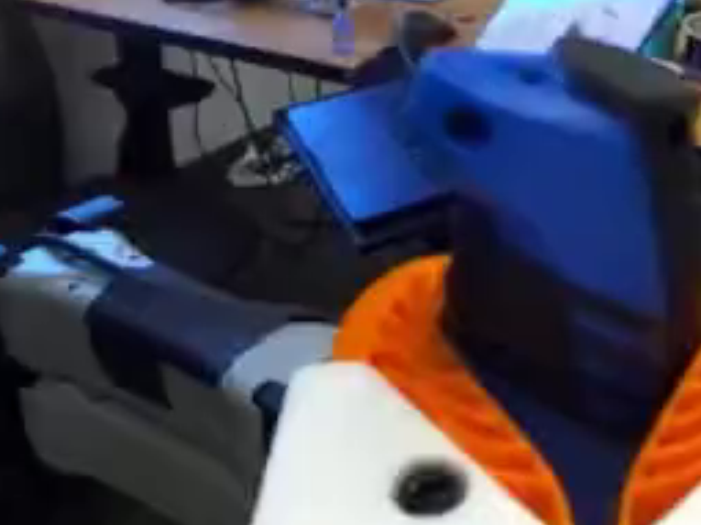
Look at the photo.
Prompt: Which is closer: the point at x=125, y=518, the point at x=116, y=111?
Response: the point at x=125, y=518

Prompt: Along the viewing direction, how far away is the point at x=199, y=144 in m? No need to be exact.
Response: 3.20 meters

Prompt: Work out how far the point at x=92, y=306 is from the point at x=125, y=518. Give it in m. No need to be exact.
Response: 1.59 meters

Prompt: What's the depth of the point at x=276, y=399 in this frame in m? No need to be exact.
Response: 0.42 meters

